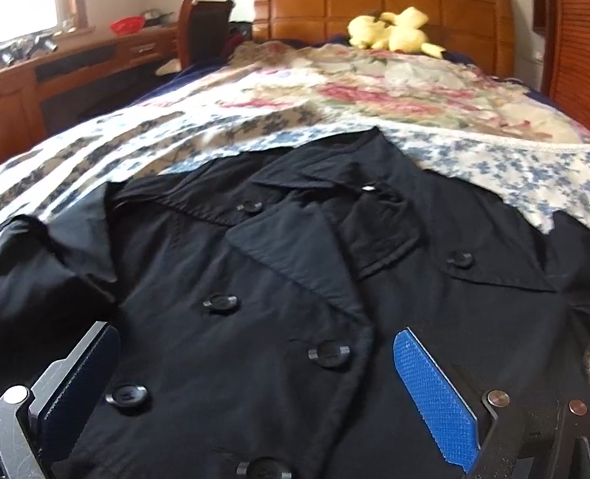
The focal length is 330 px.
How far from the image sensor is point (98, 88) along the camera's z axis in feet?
4.028

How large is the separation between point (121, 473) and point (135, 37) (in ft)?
5.995

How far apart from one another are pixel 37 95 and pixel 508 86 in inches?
77.32

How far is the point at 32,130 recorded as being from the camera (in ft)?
2.990

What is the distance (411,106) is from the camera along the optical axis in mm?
786

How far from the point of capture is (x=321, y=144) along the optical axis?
1.506ft

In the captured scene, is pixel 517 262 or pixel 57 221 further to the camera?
pixel 57 221

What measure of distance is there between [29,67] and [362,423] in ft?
4.682

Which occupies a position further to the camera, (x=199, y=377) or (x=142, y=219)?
(x=142, y=219)

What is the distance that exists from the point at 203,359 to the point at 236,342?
0.084 feet

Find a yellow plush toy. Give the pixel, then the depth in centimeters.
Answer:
(395, 30), 131.2 centimeters

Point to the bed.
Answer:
(562, 175)

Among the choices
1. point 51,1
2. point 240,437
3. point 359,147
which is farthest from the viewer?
point 51,1

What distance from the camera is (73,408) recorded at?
67 millimetres

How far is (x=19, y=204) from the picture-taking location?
1.271 feet

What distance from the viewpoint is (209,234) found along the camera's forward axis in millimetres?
317

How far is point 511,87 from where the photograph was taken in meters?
1.103

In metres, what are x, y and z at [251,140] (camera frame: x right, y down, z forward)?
(-0.073, -0.172, 0.555)

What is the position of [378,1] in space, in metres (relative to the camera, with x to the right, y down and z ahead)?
(0.480, -1.238, 1.375)
